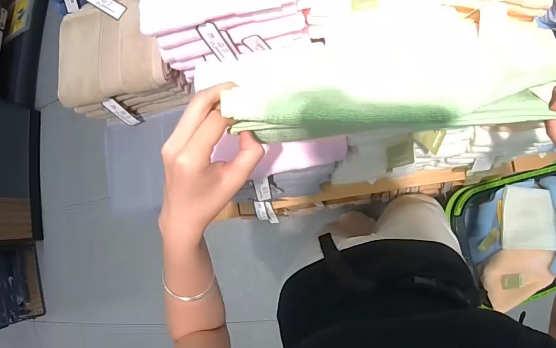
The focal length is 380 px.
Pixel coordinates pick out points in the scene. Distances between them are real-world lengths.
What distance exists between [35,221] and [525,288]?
2.227 meters

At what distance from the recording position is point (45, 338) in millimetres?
1756

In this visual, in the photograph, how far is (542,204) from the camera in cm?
85.6

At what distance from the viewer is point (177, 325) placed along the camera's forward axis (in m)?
0.401

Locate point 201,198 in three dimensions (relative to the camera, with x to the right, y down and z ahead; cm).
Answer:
(-6.1, 1.8, 29.3)

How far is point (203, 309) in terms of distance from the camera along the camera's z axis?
40.6cm

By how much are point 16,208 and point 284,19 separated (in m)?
1.651

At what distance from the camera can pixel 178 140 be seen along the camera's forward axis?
27.9 centimetres

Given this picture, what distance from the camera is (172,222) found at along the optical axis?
314 mm

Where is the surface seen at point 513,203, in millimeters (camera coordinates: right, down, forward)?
(641, 65, 887)

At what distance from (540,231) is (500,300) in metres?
0.221

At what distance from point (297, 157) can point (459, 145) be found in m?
0.259

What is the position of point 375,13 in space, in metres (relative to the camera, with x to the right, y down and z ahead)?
(0.123, -0.215, 0.455)

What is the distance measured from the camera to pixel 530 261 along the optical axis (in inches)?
33.27

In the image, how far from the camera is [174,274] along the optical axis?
14.10 inches

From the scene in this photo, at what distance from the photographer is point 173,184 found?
0.290 m
